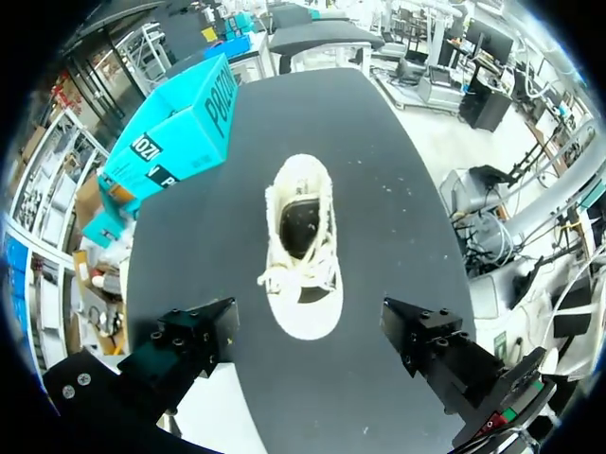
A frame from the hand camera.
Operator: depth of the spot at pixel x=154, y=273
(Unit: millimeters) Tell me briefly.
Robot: Maybe 312 millimetres.
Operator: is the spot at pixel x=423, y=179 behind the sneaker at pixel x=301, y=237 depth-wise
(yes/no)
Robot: yes
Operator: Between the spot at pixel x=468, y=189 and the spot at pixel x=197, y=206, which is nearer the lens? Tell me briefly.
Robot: The nearer one is the spot at pixel x=197, y=206.
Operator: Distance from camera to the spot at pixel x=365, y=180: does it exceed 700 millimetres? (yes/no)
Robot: no
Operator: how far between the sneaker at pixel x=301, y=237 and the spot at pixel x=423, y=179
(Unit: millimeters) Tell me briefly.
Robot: That's roughly 261 millimetres.
